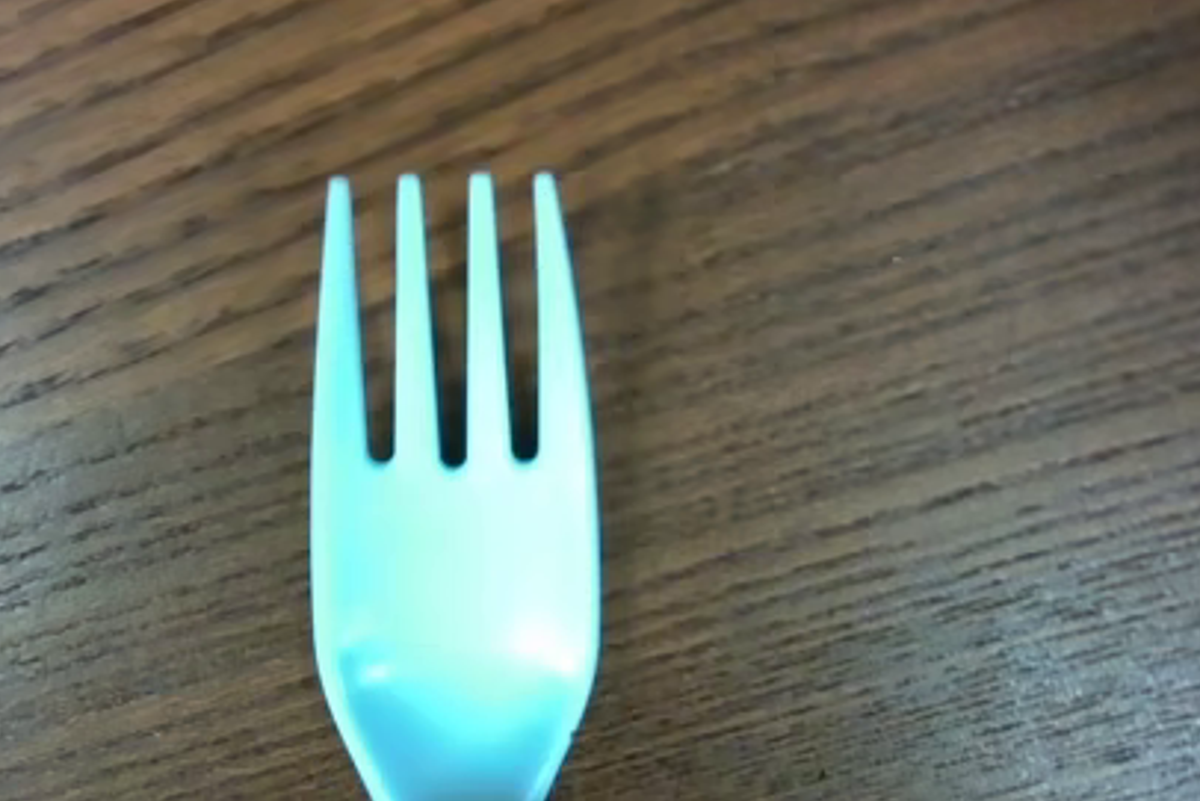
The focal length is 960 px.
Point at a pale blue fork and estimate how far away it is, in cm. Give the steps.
Location: (453, 545)
Endpoints: (314, 611), (598, 611)
Size in the image = 598 − 314 = 284 px
Real size ≈ 2.6 cm
Distance from the camera = focal length × real size ÷ size in the image = 960 × 2.6 ÷ 284 = 8.8 cm
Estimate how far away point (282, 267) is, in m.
0.084
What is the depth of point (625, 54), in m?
0.080
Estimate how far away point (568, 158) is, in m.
0.082
